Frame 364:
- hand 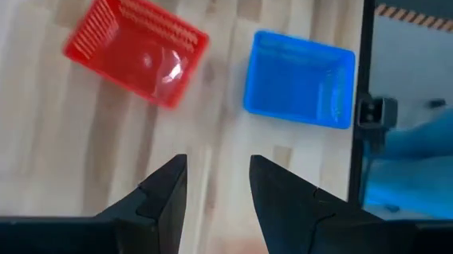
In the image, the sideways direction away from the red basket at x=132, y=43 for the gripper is right.
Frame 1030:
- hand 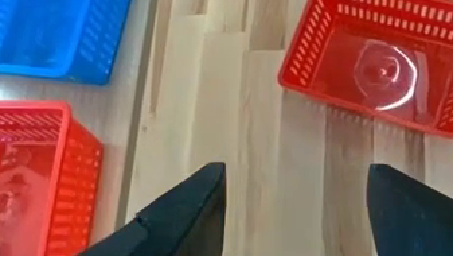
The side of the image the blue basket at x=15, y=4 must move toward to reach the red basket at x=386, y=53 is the right.
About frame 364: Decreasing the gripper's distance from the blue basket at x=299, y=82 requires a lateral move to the right.
